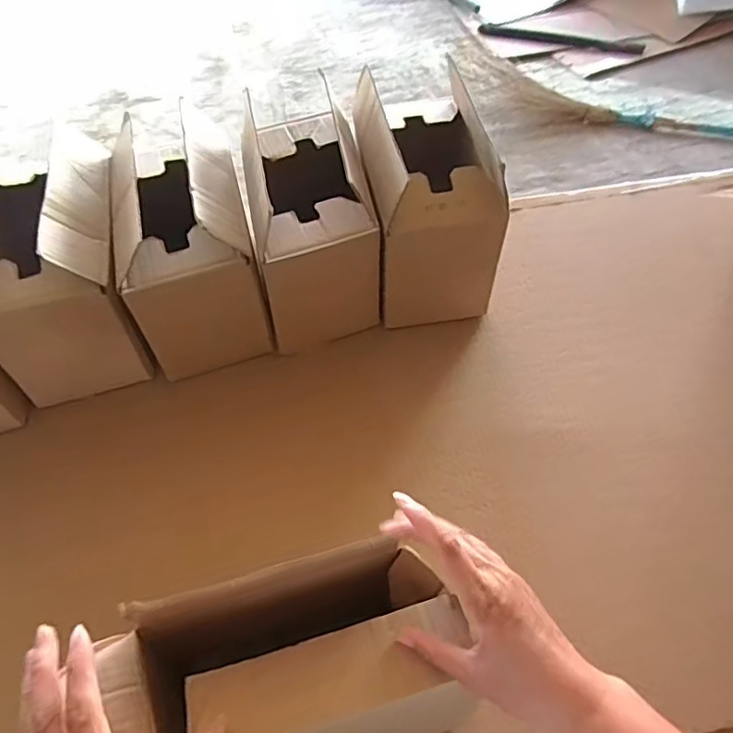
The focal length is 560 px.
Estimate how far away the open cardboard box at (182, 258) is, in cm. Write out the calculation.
Opposite edges: (127, 114), (184, 379)
True size: about 31.2 cm
Size in the image = sqrt((184 - 127)^2 + (379 - 114)^2) = 271 px
Depth = focal length * true size / size in the image = 560 * 31.2 / 271 = 64.5 cm
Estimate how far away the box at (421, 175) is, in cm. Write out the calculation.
Opposite edges: (447, 55), (485, 313)
True size: about 31.1 cm
Size in the image = sqrt((485 - 447)^2 + (313 - 55)^2) = 261 px
Depth = focal length * true size / size in the image = 560 * 31.1 / 261 = 66.7 cm
